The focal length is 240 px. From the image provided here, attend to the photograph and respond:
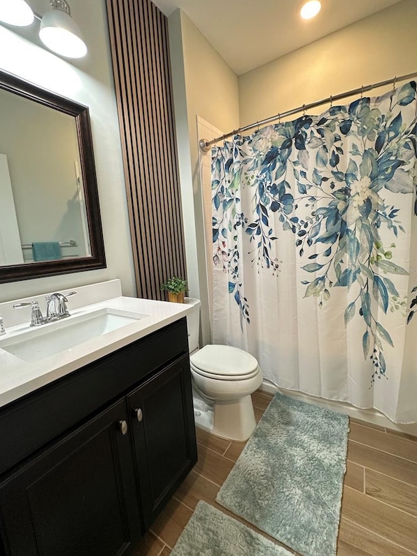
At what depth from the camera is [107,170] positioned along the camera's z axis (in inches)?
52.6

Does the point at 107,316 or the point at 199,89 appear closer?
the point at 107,316

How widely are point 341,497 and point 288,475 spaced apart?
23 centimetres

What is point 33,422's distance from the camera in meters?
0.62

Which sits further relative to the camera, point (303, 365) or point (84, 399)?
point (303, 365)

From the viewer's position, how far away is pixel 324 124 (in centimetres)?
132

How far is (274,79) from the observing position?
81.3 inches

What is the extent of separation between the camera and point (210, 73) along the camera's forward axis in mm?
1853

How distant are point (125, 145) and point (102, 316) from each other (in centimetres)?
99

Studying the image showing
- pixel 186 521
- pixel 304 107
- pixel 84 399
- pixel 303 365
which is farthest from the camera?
pixel 303 365

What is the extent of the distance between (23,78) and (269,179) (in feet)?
4.27

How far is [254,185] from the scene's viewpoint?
5.28 ft

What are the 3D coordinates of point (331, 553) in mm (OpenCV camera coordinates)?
(465, 1039, 950)

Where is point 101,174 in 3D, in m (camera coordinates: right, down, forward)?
(-0.58, -0.57, 1.31)

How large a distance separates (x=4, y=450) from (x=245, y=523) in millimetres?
1019

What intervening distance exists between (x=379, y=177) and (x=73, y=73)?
1.62m

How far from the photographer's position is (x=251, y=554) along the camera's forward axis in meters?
0.96

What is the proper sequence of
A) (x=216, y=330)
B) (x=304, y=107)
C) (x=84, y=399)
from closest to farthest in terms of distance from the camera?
(x=84, y=399) < (x=304, y=107) < (x=216, y=330)

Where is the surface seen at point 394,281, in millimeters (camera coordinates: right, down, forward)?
(990, 15, 1283)

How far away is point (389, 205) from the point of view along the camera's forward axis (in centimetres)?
123

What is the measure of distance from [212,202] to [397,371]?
1.56m

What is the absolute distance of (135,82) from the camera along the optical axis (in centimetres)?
144

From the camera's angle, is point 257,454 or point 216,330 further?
point 216,330
